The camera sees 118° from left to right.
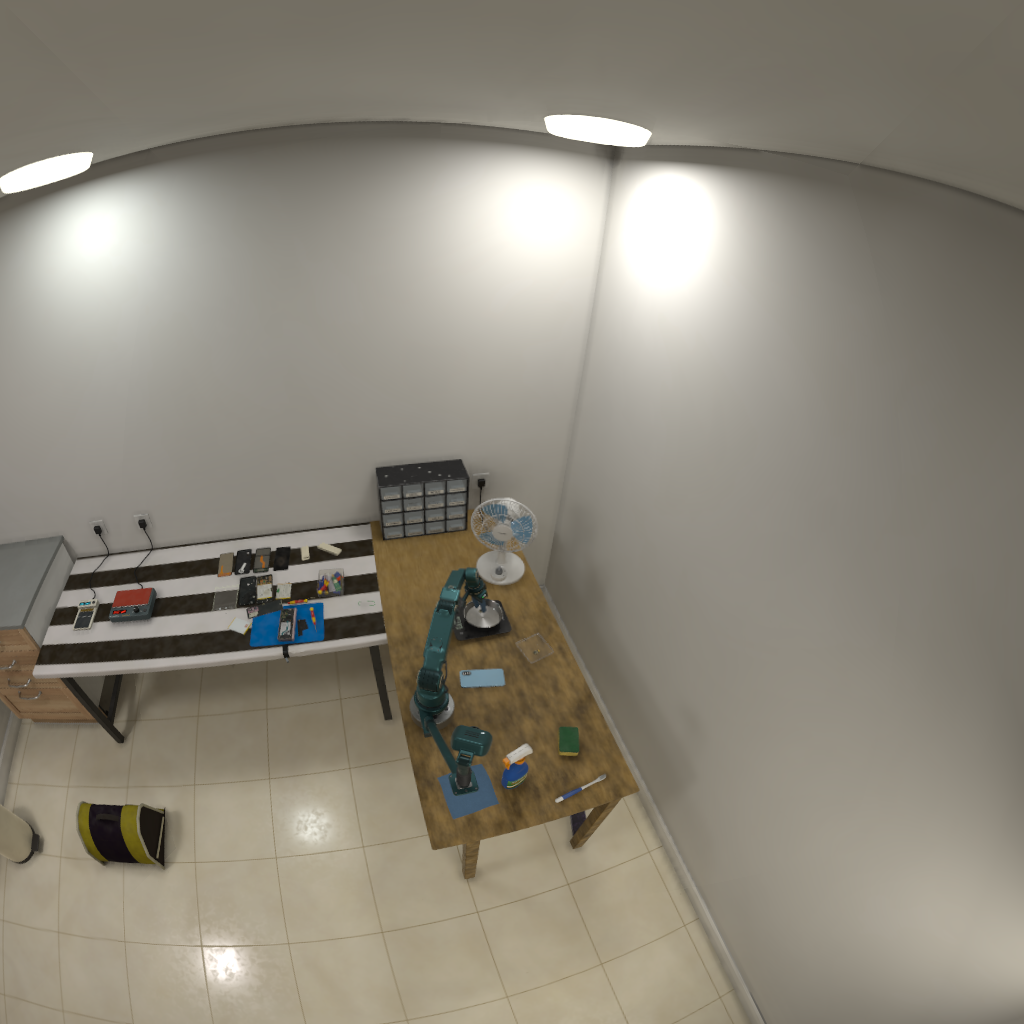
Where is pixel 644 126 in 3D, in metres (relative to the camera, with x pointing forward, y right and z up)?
(1.067, 0.371, 1.080)

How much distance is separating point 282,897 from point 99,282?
100.18 inches

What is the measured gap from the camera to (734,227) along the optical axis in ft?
3.782

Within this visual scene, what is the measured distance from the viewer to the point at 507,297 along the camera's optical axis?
6.195 feet

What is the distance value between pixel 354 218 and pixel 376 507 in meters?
1.308

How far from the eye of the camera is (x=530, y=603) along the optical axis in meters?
2.008

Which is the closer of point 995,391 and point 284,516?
point 995,391

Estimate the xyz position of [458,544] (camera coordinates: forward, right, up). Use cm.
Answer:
(225.9, -24.4, -14.8)

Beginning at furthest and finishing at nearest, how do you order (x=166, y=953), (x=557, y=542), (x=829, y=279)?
(x=557, y=542) > (x=166, y=953) > (x=829, y=279)

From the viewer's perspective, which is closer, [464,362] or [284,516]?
[464,362]

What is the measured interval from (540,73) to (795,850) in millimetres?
2076

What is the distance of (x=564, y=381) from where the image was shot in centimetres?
221.1

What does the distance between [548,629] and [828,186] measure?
5.701 feet

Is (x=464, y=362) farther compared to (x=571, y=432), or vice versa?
(x=571, y=432)

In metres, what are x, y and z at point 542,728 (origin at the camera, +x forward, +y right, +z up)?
(1.549, 0.102, -0.722)

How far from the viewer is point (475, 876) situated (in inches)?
66.74

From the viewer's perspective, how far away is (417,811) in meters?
1.914

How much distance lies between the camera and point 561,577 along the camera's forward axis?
2749mm

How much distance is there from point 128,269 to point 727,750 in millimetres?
2750

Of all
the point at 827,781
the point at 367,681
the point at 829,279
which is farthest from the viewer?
the point at 367,681

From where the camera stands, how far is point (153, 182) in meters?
1.151

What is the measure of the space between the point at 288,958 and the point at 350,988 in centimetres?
27.6

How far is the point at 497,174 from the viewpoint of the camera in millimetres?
1562
